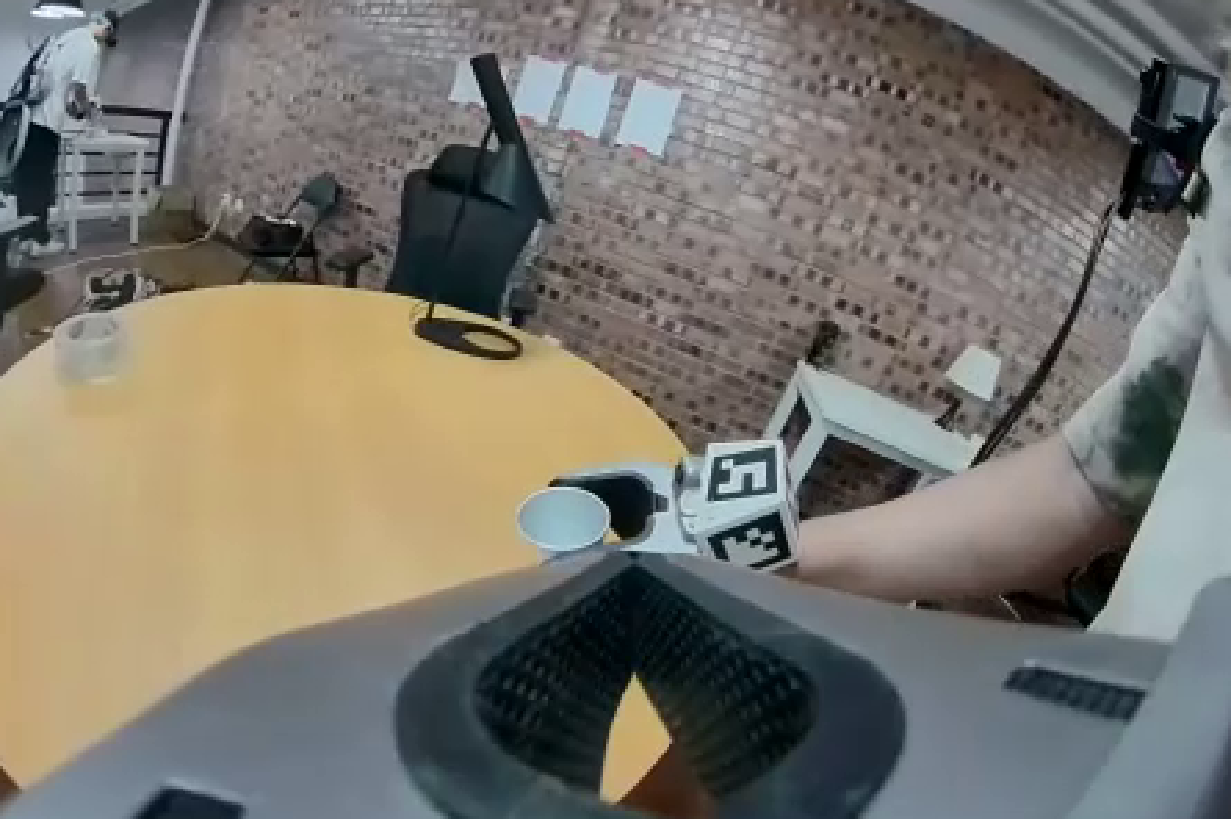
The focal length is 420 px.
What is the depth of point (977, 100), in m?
1.219
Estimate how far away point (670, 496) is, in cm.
32.5
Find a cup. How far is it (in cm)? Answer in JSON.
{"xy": [562, 521], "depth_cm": 35.5}
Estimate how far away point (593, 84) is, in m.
1.594
